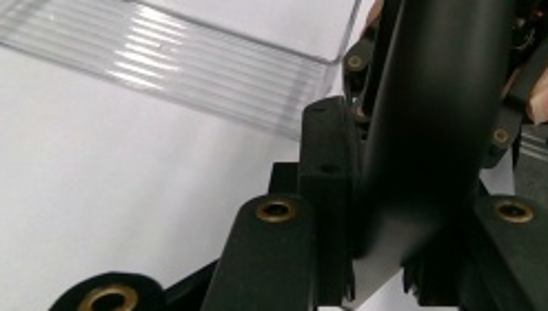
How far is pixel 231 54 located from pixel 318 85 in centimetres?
7.1

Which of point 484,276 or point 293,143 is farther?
point 293,143

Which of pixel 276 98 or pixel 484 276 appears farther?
pixel 276 98

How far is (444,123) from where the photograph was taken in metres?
0.057

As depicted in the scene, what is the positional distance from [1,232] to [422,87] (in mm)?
269

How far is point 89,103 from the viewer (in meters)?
0.332

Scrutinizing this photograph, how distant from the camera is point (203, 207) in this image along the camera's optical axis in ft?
0.965

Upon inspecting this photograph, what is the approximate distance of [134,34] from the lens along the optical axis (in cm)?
37.5

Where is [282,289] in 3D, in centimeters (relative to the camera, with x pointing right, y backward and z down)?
(0.1, -6.2, 1.7)

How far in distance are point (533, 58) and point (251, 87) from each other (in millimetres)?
219

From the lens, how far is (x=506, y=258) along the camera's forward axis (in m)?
0.063

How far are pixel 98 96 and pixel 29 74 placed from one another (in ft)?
0.157

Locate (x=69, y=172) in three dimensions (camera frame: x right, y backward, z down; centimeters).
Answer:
(-11.7, -29.7, 0.9)

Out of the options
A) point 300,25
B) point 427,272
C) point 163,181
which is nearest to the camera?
point 427,272

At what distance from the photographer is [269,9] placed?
1.390 ft

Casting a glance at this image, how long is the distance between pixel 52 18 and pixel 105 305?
358 mm

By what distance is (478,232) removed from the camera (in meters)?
0.072

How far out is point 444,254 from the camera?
0.266 ft

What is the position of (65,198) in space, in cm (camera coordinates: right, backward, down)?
(-11.5, -28.6, 2.4)

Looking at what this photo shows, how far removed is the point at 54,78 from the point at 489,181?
31.3 centimetres

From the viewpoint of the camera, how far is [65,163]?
30.1 centimetres

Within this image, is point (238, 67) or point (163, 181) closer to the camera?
point (163, 181)

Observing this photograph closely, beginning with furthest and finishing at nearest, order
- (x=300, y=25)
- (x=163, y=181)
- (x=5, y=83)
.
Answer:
1. (x=300, y=25)
2. (x=5, y=83)
3. (x=163, y=181)
